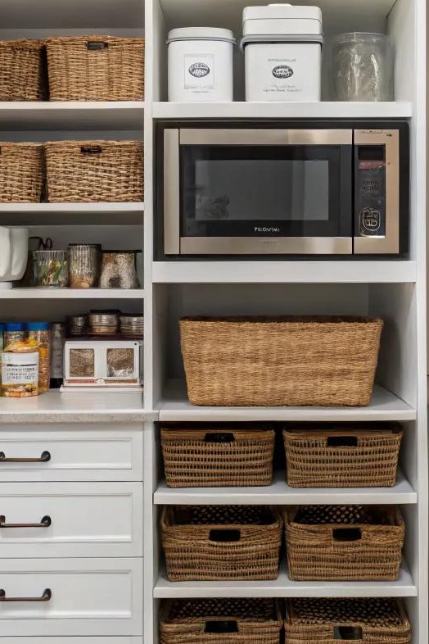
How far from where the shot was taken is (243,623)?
2.22 meters

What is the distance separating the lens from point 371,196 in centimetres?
209

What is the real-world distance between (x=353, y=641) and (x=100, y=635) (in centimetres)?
68

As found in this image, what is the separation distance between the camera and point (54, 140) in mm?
2567

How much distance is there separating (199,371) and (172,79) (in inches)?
31.7

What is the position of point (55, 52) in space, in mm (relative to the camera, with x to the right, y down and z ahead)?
(-447, -756, 2184)

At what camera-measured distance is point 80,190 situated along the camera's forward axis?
2208 millimetres

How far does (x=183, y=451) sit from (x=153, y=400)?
0.16 metres

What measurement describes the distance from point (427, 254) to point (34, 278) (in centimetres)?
130

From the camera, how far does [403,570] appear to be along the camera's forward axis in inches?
88.9

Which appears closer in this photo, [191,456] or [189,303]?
[191,456]

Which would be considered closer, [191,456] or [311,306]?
[191,456]

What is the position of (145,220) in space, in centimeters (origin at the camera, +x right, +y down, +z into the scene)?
(-19, -28, 215)

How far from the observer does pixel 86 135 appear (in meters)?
2.62

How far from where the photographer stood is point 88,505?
2.19 m

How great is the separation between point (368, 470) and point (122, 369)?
2.60 ft

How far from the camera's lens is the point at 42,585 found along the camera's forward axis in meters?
2.21

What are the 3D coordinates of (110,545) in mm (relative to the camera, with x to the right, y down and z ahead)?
(-276, 595, 2190)

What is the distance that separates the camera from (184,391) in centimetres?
242

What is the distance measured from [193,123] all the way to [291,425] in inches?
36.3
